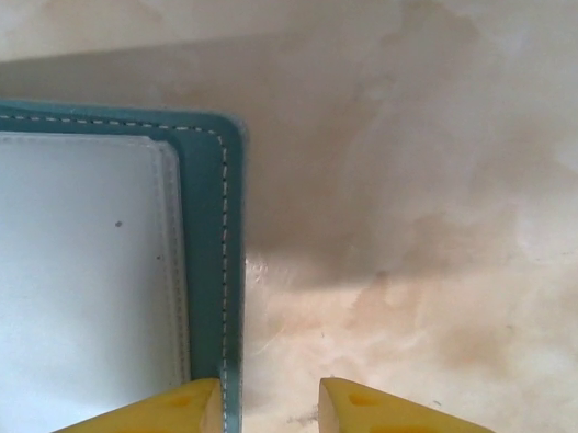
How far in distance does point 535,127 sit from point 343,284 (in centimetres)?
6.0

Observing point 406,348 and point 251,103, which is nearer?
point 251,103

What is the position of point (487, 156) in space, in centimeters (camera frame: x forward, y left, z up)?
(10.8, -4.8, 1.5)

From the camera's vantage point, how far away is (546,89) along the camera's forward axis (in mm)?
103

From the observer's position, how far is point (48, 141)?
101 mm

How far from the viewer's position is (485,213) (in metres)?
0.114

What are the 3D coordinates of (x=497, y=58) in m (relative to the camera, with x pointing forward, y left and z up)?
(0.099, -0.046, 0.035)

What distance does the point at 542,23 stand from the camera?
9.7cm

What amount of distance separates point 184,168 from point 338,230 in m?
0.041

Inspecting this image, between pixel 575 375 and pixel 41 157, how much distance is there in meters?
0.177

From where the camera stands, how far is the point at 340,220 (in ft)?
0.353

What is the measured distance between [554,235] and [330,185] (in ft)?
0.219

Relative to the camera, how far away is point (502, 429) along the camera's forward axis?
0.498 ft

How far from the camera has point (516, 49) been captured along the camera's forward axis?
0.323ft

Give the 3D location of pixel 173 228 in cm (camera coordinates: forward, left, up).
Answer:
(11.0, 3.0, -0.3)

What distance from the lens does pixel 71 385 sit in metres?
0.124

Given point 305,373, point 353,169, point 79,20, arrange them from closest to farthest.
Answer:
1. point 79,20
2. point 353,169
3. point 305,373

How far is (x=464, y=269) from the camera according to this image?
12.0cm

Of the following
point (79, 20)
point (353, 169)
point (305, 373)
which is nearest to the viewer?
point (79, 20)

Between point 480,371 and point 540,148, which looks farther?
point 480,371

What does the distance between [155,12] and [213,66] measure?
14mm
